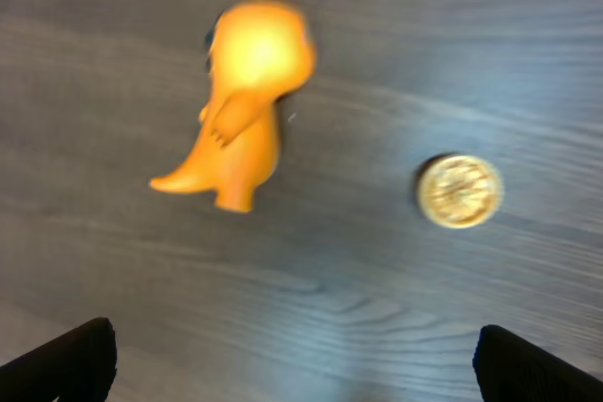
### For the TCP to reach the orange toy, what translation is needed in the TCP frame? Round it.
2 centimetres left; 6 centimetres up; 17 centimetres forward.

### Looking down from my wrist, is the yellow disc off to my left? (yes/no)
No.

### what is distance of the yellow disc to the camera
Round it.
25 centimetres.

